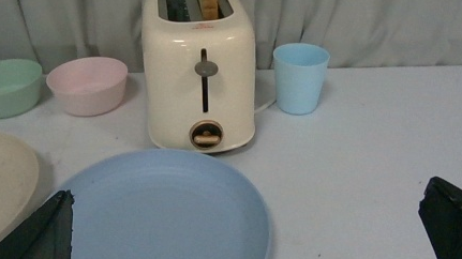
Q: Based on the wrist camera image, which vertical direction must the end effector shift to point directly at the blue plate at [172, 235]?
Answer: down
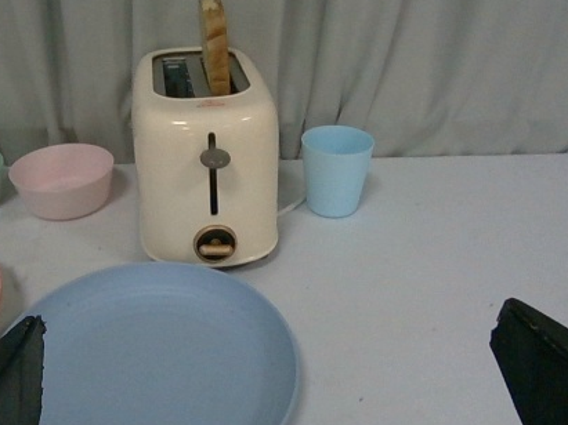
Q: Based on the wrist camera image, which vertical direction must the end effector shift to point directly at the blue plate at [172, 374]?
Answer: down
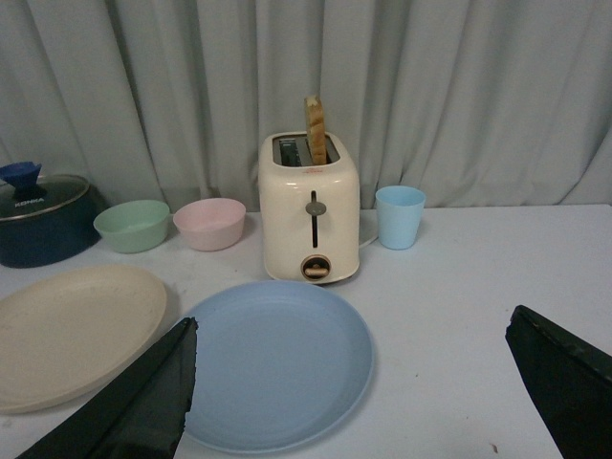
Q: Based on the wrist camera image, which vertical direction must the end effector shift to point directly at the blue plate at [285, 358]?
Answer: down
